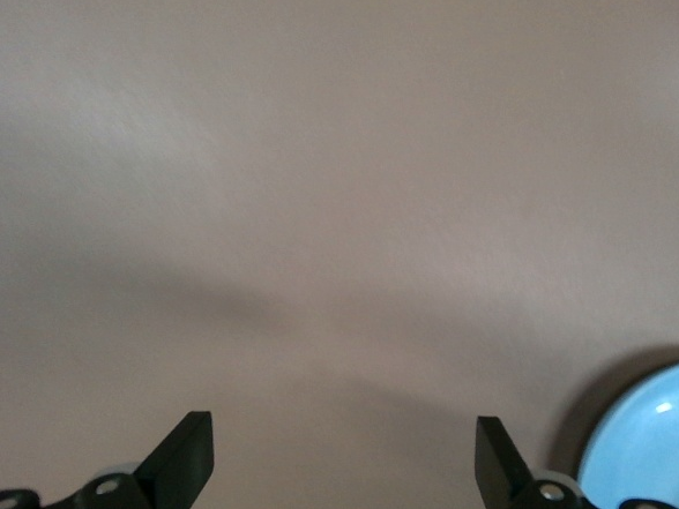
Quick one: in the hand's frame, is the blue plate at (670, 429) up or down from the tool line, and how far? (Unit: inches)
2.8 in down.
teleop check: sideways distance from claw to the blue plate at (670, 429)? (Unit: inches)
9.0 in to the right.
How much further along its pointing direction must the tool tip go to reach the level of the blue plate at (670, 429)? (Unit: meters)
0.157 m.
